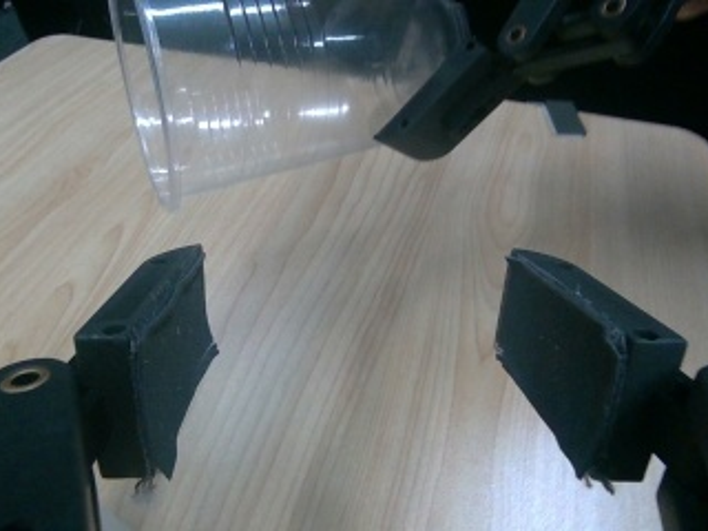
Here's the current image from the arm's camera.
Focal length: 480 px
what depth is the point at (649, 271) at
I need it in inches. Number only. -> 10.9
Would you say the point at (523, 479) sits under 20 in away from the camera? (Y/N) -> Y.
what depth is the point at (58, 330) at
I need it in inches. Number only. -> 9.2
